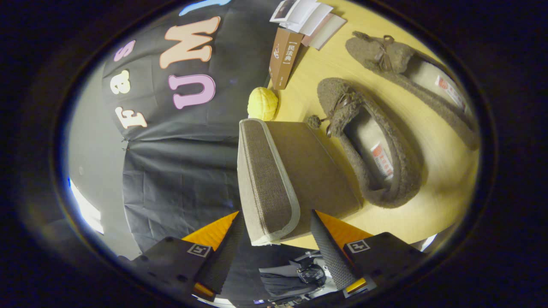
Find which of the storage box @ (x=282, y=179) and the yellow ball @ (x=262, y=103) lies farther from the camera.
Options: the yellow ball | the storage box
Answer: the yellow ball
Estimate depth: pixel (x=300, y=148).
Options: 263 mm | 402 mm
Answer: 263 mm
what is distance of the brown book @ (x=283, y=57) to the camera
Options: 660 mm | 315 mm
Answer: 315 mm
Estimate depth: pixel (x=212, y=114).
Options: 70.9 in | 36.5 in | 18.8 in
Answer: 36.5 in
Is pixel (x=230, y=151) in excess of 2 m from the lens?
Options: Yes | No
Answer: No
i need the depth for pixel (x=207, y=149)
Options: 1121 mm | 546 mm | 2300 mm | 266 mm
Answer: 1121 mm
